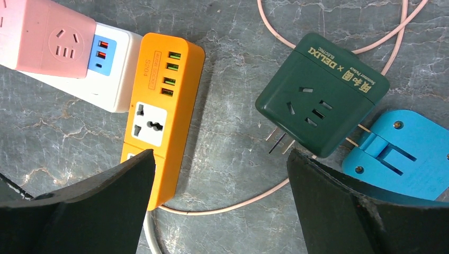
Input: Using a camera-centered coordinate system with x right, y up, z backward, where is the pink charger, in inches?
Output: (-5.5, 3.0, -7.1)
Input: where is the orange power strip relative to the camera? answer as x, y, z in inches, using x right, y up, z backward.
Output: (-1.7, 2.1, -7.6)
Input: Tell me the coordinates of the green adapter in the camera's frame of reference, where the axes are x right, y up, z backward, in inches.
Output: (2.3, 0.8, -5.1)
